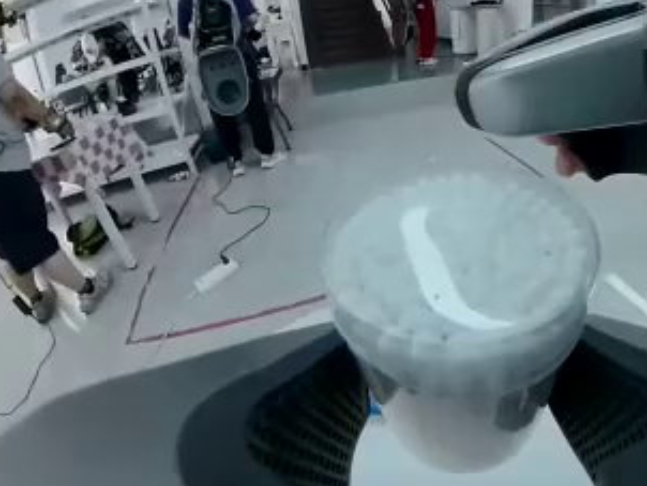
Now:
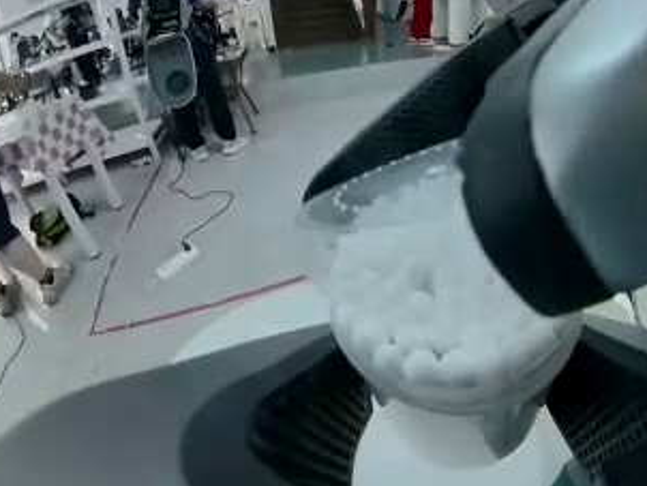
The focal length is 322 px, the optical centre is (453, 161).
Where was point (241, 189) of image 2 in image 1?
[277, 204]
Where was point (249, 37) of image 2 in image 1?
[282, 55]
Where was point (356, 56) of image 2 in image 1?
[387, 74]
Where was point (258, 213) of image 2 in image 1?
[294, 227]
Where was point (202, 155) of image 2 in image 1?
[239, 170]
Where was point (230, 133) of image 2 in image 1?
[268, 148]
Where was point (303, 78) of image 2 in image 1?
[335, 95]
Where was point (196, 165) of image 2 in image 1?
[232, 180]
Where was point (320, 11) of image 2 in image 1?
[350, 30]
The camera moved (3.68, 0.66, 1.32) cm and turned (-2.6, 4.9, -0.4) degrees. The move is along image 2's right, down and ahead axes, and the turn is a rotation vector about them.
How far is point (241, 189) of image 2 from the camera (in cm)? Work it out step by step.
Same point in image 1: (277, 204)
Lens distortion: too large to triangulate
Depth: about 178.1 cm
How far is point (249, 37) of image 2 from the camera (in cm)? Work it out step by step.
Same point in image 1: (282, 55)
Lens distortion: too large to triangulate
Depth: about 445.5 cm
